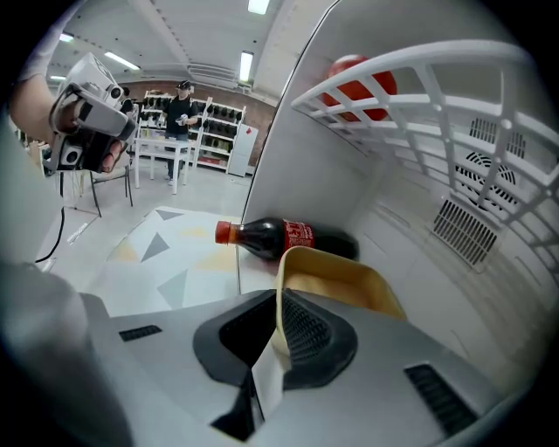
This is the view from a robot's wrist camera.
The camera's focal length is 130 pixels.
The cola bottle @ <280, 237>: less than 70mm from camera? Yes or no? No.
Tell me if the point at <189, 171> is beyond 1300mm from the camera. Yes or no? Yes.
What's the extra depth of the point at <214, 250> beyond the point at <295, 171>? 72mm.
